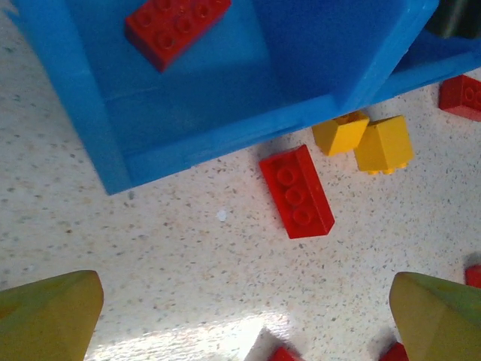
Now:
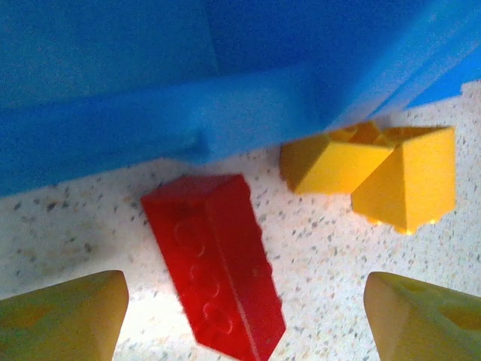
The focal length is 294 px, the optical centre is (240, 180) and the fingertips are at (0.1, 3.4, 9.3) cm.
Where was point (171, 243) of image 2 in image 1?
[275, 183]
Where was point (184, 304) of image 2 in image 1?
[281, 216]
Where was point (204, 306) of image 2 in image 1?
[293, 213]
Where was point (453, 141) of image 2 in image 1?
[404, 122]
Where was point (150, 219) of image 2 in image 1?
[263, 173]
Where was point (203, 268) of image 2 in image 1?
[293, 189]
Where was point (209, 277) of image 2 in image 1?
[297, 192]
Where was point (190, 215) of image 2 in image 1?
[285, 164]
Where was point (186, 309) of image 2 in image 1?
[282, 220]
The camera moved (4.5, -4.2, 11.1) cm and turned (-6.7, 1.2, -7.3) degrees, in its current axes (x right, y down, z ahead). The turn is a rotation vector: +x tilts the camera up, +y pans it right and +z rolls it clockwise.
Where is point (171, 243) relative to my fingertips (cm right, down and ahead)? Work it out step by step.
In image 1: (275, 183)
Lens distortion: small
Corrected for the turn = (275, 183) rotated by (6.7, -1.2, 7.3) degrees = (270, 153)
Disparity in x = 270 - 171 = 99 px
Pixels from centre = 270 - 240 = 30 px
Depth = (focal length × move right - pixels from centre × move ahead) / disparity = (294 × 4.5 - 30 × 11.1) / 99 = (1323 - 333) / 99 = 990 / 99 = 10.0 cm
Right of the camera = (x - centre x) × depth / focal length = (171 - 240) × 10.0 / 294 = -2.3 cm
Down from the camera = (y - centre y) × depth / focal length = (243 - 180) × 10.0 / 294 = 2.1 cm
Offset = (right, down, depth) - fingertips = (-2.3, 2.1, 10.0) - (0.1, 3.4, 9.3) = (-2.4, -1.3, 0.7) cm
Between the fingers? maybe
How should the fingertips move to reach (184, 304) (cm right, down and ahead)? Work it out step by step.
In image 1: (281, 216)
Lens distortion: small
Corrected for the turn = (281, 216) rotated by (6.7, -1.2, 7.3) degrees = (272, 186)
Disparity in y = 186 - 304 = -118 px
Pixels from centre = 186 - 180 = 6 px
Depth = (focal length × move down - pixels from centre × move ahead) / disparity = (294 × (-4.2) - 6 × 11.1) / (-118) = (-1234.8 - 66.6) / (-118) = -1301.4 / (-118) = 11.0 cm
Right of the camera = (x - centre x) × depth / focal length = (184 - 240) × 11.0 / 294 = -2.1 cm
Down from the camera = (y - centre y) × depth / focal length = (304 - 180) × 11.0 / 294 = 4.6 cm
Offset = (right, down, depth) - fingertips = (-2.1, 4.6, 11.0) - (0.1, 3.4, 9.3) = (-2.2, 1.2, 1.7) cm
Between the fingers? no
